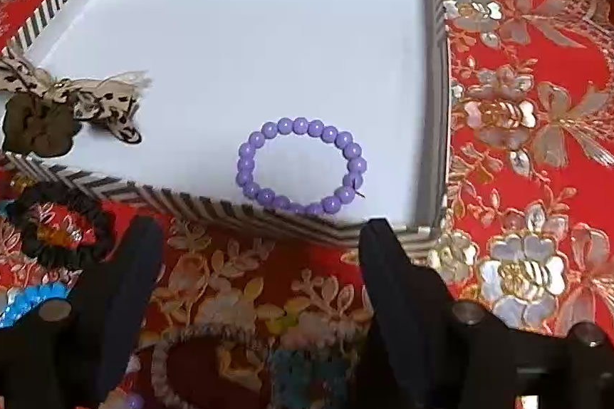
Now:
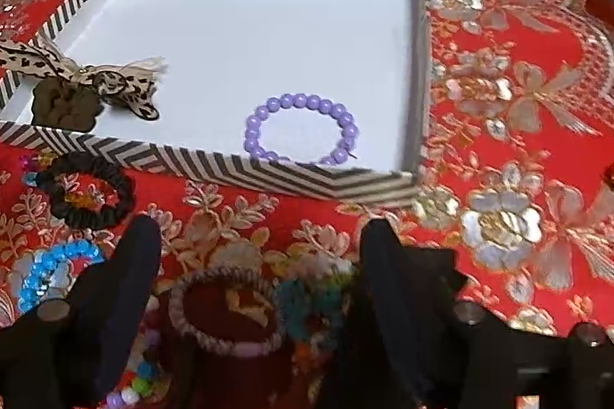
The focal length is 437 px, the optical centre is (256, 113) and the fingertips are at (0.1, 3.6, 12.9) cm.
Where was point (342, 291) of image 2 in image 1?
[347, 352]
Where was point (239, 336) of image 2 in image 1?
[230, 408]
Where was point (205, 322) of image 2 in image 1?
[191, 391]
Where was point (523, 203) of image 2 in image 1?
[547, 250]
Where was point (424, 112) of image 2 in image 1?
[445, 149]
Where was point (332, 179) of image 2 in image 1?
[337, 231]
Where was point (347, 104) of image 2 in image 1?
[353, 132]
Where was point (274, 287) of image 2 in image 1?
[269, 348]
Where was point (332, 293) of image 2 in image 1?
[335, 360]
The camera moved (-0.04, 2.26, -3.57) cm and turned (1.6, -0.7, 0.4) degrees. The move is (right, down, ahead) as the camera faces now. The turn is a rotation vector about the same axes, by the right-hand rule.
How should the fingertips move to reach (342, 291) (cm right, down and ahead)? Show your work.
In image 1: (347, 352)
Lens distortion: too large to triangulate
Estimated depth ≈ 19.2 cm
Right of the camera ≈ 4.1 cm
Down from the camera ≈ 8.4 cm
From the fingertips = (right, down, depth) - fingertips = (4.1, 8.4, 19.2) - (0.1, 3.6, 12.9) = (4.0, 4.8, 6.3) cm
Is that point where the fingertips would close? no
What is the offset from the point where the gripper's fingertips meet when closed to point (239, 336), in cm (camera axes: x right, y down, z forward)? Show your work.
In image 1: (230, 408)
Lens distortion: too large to triangulate
Estimated depth ≈ 18.2 cm
Right of the camera ≈ -0.8 cm
Down from the camera ≈ 10.2 cm
From the fingertips = (right, down, depth) - fingertips = (-0.8, 10.2, 18.2) - (0.1, 3.6, 12.9) = (-0.9, 6.6, 5.3) cm
Is that point where the fingertips would close? no
